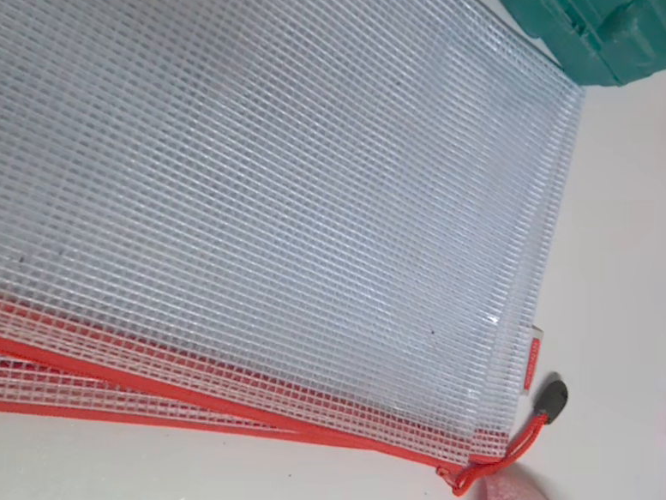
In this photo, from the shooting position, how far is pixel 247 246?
0.202 meters

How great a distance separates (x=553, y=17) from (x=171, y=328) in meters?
0.182

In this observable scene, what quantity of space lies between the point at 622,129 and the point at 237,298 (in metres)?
0.213

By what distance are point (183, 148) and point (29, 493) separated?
11.2 centimetres

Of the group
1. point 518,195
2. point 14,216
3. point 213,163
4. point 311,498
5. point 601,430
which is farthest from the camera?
point 601,430

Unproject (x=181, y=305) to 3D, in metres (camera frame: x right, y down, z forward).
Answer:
(-0.050, 0.018, 0.193)

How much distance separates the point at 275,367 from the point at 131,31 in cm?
11.3

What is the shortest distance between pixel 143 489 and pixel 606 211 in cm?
24.5

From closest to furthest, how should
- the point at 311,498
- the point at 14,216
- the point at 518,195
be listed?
1. the point at 14,216
2. the point at 311,498
3. the point at 518,195

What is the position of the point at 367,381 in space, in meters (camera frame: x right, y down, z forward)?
(0.014, 0.050, 0.227)

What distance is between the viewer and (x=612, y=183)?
29.0cm

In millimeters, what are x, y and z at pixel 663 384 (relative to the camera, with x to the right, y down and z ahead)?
(193, 74, 324)

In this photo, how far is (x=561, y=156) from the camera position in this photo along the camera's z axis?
270mm

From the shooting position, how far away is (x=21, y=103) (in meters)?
0.169

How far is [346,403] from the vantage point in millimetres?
223

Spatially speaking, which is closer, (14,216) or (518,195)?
(14,216)

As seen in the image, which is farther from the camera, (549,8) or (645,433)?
(645,433)

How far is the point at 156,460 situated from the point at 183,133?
0.337ft

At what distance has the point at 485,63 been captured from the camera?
9.66 inches

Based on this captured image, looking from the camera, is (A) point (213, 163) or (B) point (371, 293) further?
(B) point (371, 293)

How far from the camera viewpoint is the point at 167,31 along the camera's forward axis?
18.7 cm

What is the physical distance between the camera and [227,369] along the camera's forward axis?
200 millimetres

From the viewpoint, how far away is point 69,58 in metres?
0.175
